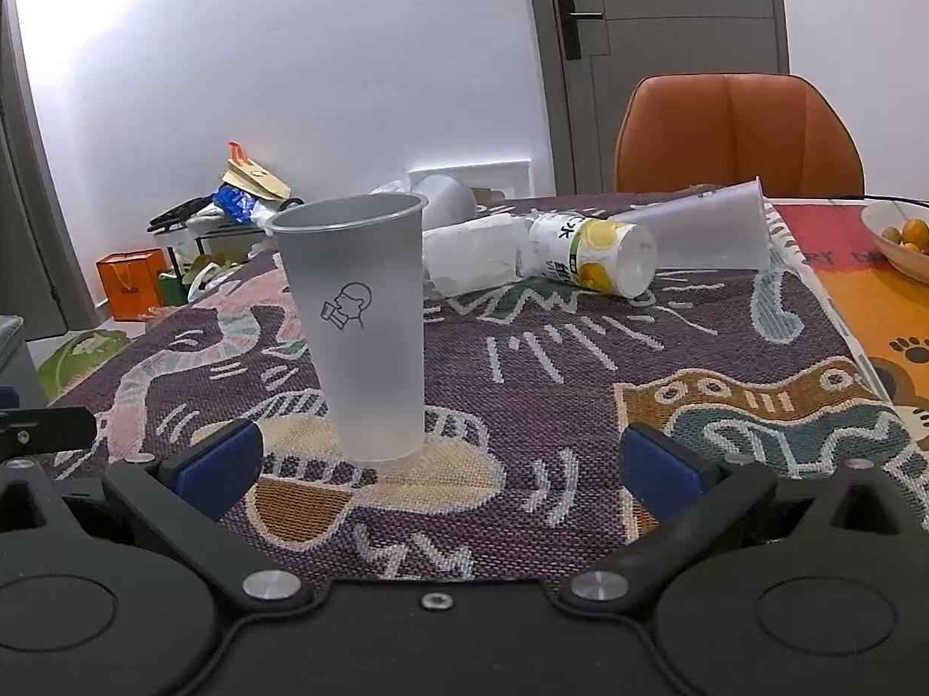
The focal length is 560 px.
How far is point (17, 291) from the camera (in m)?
2.433
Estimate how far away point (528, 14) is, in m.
1.662
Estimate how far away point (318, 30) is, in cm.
184.8
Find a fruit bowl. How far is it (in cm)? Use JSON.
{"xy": [885, 214], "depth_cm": 46.0}
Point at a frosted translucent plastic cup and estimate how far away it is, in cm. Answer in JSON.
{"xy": [352, 254], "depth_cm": 25.2}
